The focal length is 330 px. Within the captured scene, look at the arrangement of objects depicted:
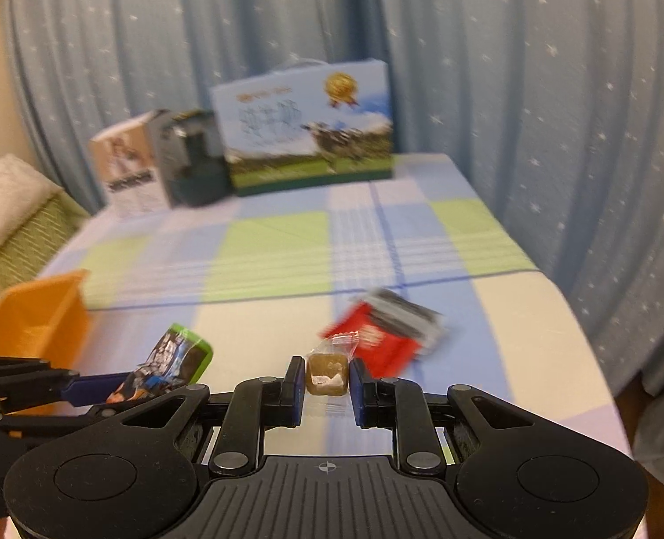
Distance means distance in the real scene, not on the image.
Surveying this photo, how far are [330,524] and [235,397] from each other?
0.166 feet

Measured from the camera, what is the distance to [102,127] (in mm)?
945

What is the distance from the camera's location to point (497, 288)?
31.5 centimetres

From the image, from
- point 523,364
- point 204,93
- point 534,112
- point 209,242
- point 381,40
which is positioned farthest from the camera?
point 204,93

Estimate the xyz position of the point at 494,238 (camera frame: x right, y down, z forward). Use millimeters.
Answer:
(207, -41, 381)

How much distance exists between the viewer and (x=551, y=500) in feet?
0.122

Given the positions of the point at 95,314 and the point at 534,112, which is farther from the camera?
the point at 534,112

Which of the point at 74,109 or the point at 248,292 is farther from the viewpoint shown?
the point at 74,109

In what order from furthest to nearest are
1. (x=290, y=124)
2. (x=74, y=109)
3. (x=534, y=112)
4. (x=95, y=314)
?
(x=74, y=109)
(x=534, y=112)
(x=290, y=124)
(x=95, y=314)

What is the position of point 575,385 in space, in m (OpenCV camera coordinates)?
(0.210, 0.096, 0.213)

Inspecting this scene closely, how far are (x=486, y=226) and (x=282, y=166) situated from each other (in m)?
0.335

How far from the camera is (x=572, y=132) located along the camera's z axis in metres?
0.519

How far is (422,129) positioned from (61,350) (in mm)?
743

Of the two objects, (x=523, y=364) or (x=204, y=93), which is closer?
(x=523, y=364)

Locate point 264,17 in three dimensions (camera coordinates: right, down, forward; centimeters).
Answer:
(-16.3, -62.7, 62.3)

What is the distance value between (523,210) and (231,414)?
806 millimetres

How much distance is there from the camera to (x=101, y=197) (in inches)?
46.47

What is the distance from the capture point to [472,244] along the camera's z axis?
0.378 metres

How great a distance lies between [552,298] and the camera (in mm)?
292

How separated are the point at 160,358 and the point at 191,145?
44.3 cm

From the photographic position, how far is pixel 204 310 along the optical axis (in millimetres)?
343

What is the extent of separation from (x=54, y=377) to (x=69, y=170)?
4.859 feet

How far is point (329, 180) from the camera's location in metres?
0.545
